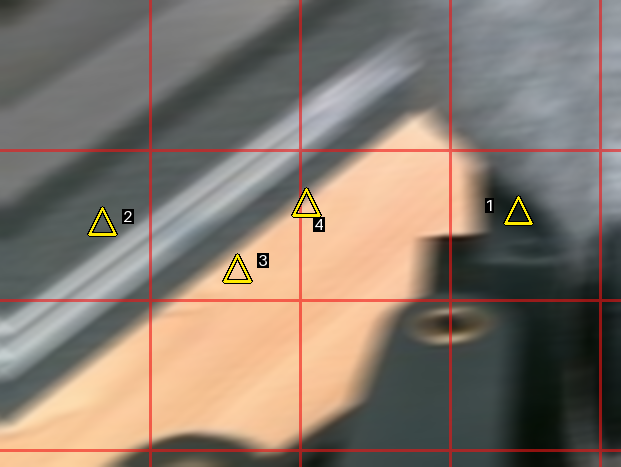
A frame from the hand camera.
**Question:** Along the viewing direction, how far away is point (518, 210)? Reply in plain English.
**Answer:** About 93 mm from the camera.

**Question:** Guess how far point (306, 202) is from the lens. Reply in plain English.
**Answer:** 450 mm from the camera.

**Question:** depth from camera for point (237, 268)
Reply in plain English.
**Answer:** I'd estimate 438 mm.

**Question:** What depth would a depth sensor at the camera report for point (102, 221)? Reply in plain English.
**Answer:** The camera is 1314 mm from point (102, 221).

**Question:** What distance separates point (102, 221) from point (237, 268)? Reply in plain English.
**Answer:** Around 916 mm.

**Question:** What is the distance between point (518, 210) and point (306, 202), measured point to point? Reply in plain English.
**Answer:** Around 358 mm, point to point.

